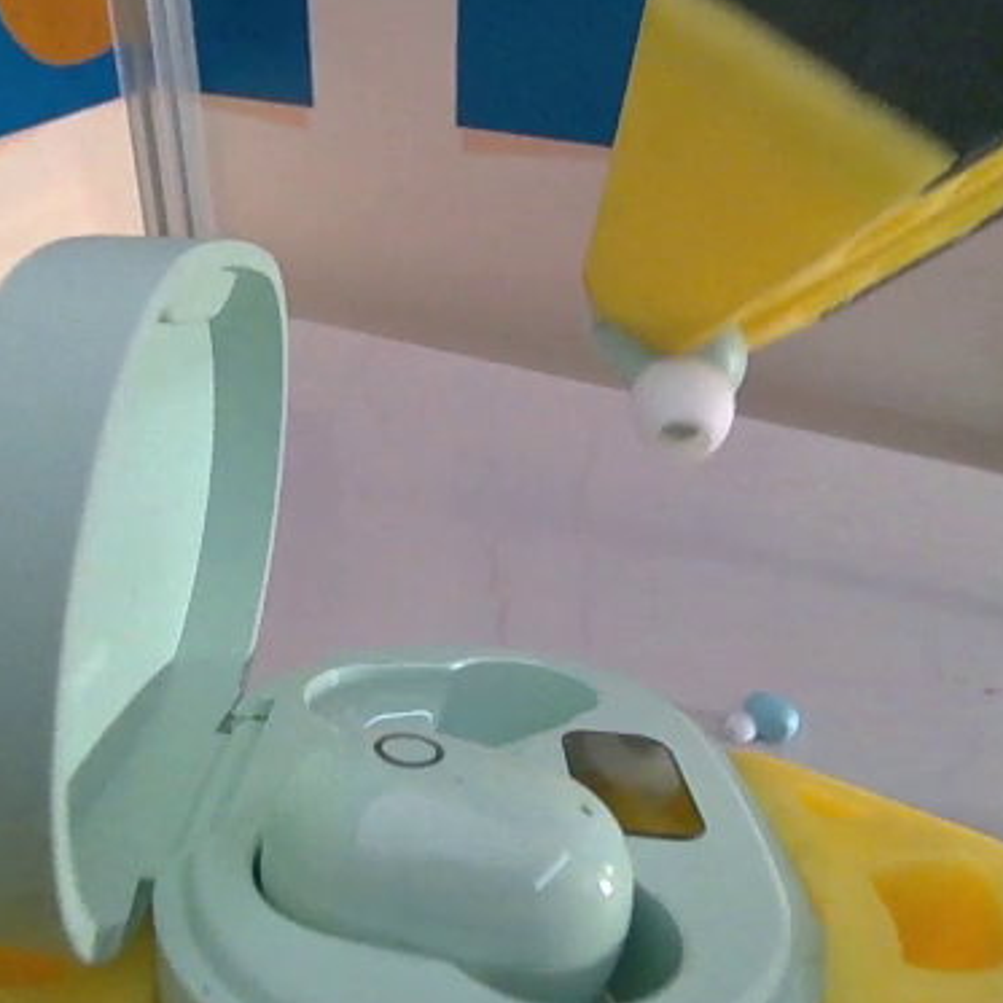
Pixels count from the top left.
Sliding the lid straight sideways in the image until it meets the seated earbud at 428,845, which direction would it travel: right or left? Right
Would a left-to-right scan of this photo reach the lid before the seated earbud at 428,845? Yes
